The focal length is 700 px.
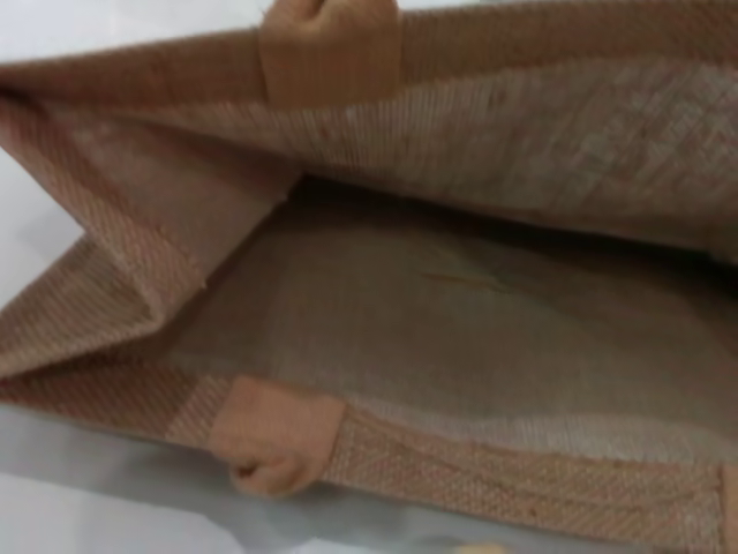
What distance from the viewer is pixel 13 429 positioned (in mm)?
216

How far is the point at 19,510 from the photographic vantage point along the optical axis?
0.199 metres
